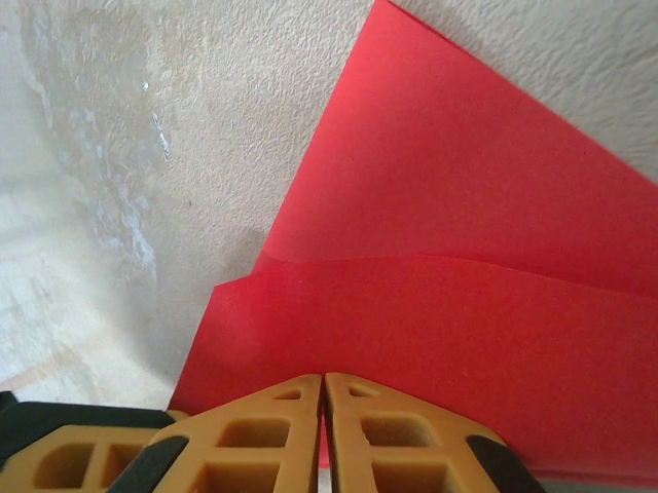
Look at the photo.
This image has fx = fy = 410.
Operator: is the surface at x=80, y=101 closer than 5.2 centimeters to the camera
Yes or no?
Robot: No
